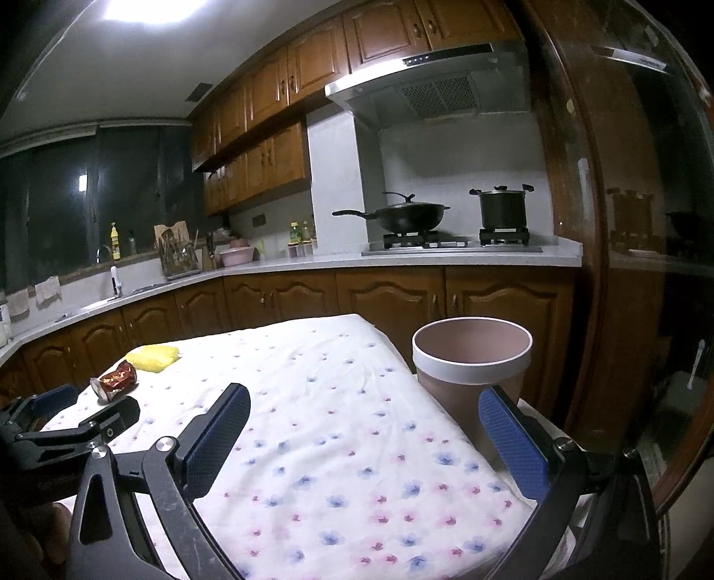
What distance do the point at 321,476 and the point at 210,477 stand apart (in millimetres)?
174

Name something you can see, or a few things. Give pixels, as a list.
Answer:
- bin (472, 362)

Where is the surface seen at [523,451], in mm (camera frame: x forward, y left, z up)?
(69, -52, -47)

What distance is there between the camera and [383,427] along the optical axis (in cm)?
27.1

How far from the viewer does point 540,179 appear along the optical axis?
104.6 cm

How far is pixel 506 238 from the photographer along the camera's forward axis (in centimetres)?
97.2

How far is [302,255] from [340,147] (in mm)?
700

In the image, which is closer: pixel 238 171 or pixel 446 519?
pixel 446 519

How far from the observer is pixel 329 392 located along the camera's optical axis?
0.355m

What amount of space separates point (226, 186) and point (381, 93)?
1.380 m

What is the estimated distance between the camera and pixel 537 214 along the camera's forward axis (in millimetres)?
1109

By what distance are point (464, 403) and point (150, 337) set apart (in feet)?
5.053

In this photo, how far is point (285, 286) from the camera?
1305 mm

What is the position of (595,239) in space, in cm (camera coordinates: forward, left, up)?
(54.0, -64.0, 18.5)

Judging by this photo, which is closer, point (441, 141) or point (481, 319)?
point (481, 319)

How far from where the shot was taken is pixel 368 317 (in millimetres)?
1102

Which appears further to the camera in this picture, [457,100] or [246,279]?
[246,279]

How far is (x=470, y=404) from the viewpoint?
0.352m
